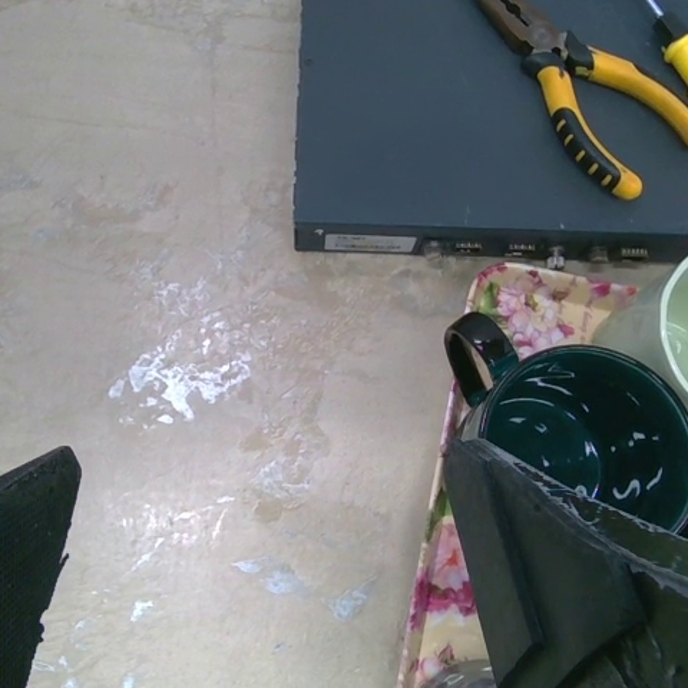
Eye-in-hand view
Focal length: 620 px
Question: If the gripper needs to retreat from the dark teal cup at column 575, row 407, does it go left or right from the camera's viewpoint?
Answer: Left.

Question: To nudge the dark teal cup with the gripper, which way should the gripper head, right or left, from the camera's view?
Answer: Right.

